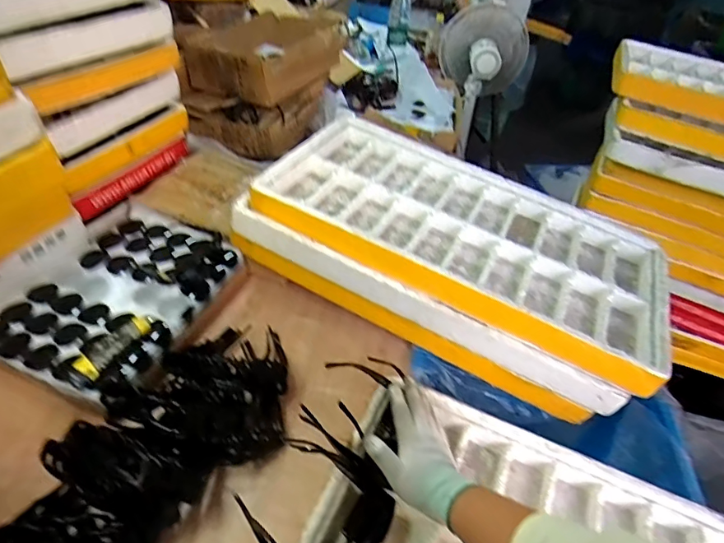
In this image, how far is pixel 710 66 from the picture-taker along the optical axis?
1268 millimetres

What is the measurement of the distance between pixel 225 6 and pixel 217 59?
430mm

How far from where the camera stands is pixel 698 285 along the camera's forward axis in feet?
4.476

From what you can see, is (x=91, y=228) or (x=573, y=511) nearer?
(x=573, y=511)

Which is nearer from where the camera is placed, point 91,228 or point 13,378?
point 13,378

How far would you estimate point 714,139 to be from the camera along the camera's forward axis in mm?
1142

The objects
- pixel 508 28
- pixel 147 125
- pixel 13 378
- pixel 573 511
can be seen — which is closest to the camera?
pixel 573 511

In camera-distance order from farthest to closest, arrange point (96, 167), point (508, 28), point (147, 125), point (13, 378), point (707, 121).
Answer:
1. point (508, 28)
2. point (707, 121)
3. point (147, 125)
4. point (96, 167)
5. point (13, 378)

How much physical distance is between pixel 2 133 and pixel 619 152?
1327 millimetres

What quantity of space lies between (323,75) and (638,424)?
127.3cm

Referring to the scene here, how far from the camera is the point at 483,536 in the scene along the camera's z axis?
0.507 metres

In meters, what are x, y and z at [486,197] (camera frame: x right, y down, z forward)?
(0.261, -0.156, 0.965)

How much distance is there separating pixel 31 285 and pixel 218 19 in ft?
3.603

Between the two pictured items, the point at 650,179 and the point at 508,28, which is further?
the point at 508,28

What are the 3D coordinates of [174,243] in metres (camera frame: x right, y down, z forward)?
(-0.400, -0.060, 0.981)

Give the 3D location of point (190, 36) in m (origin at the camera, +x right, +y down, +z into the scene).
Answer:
(-0.480, -0.657, 1.289)

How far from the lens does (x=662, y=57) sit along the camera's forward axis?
1.270m

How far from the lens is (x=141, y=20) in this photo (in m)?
0.883

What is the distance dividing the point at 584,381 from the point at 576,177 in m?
1.900

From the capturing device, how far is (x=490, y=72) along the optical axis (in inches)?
65.01

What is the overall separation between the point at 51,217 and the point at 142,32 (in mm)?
400

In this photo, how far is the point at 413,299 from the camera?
75.7cm

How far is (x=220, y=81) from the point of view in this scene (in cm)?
127.2
